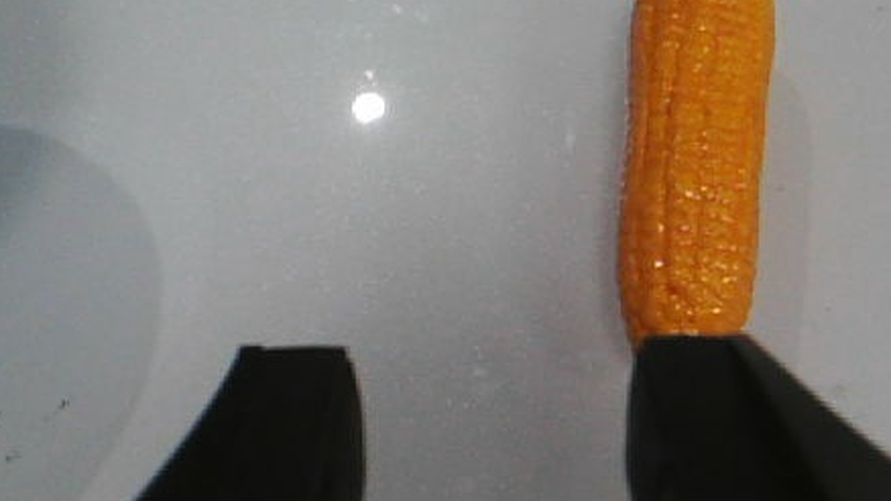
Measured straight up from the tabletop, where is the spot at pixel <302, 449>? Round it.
8 inches

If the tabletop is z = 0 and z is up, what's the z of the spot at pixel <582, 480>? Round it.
0 inches

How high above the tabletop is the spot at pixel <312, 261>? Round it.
0 inches

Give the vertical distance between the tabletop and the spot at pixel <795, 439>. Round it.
8 inches

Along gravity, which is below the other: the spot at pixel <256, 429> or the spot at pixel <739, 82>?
The spot at pixel <739, 82>

